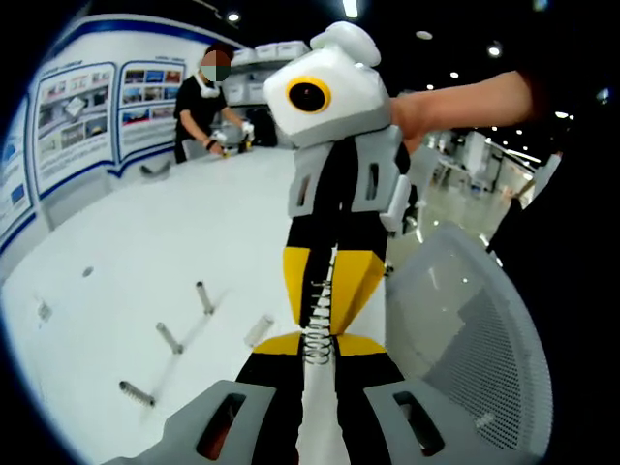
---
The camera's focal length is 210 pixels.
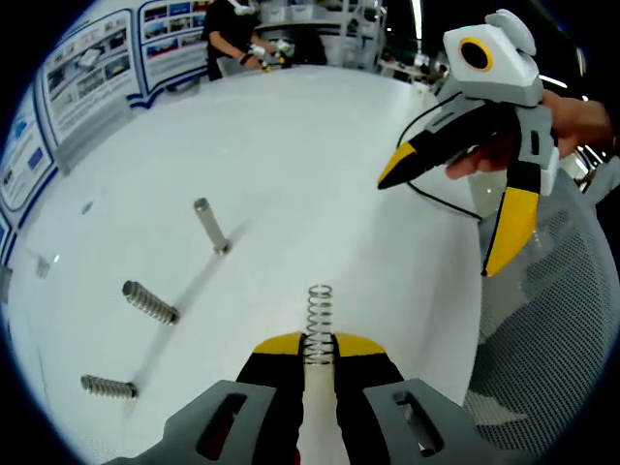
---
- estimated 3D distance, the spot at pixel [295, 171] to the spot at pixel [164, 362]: 24.6 cm.
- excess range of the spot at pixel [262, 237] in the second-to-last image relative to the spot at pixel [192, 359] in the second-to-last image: 25.2 cm.
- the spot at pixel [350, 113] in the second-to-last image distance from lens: 10.8 cm.
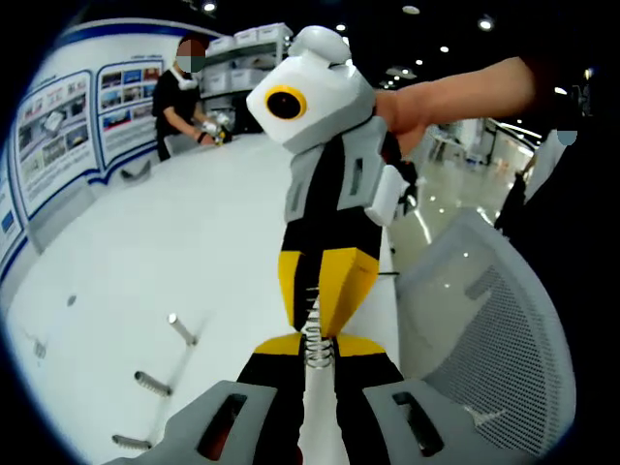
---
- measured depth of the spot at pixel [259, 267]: 31.6 cm.
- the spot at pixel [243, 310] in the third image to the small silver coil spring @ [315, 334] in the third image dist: 17.4 cm.
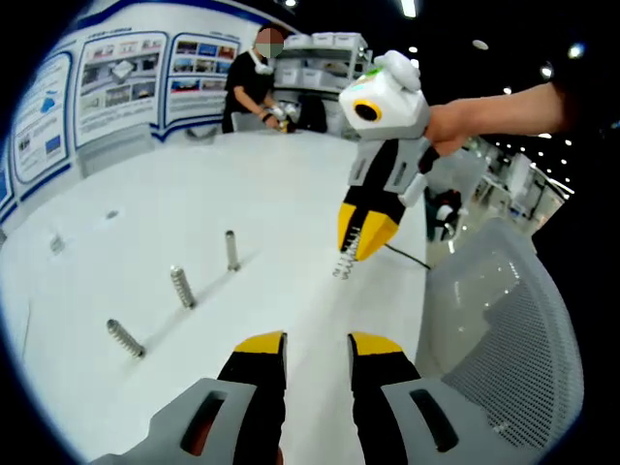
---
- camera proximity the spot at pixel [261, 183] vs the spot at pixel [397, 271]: The spot at pixel [397, 271].
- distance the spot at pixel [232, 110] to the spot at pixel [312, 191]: 119.5 cm.
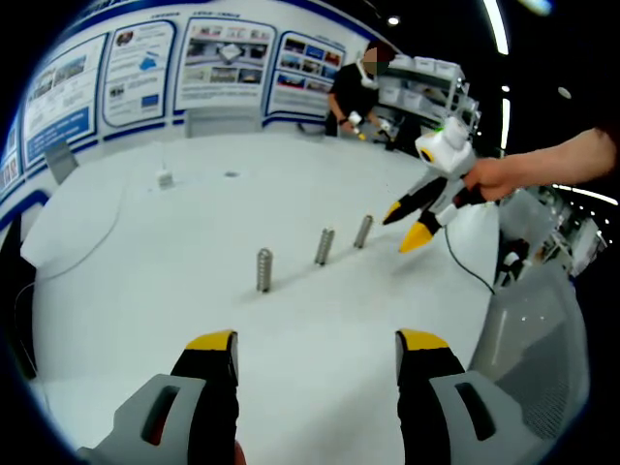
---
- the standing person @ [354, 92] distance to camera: 122.4 cm.
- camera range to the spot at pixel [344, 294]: 24.4 cm.
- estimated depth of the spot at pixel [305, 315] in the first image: 11.2 cm.
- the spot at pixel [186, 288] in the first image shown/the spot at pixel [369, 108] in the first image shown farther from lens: The spot at pixel [186, 288] in the first image shown.
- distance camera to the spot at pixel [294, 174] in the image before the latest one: 58.6 cm.
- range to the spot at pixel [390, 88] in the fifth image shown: 187.4 cm.
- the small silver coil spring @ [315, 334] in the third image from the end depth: 11.0 cm.
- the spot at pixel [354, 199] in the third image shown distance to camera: 10.7 cm.
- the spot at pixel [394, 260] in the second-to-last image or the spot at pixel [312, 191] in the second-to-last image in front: The spot at pixel [394, 260] in the second-to-last image.
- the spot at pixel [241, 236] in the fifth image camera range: 29.3 cm.
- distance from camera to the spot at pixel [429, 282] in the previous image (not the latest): 30.0 cm.
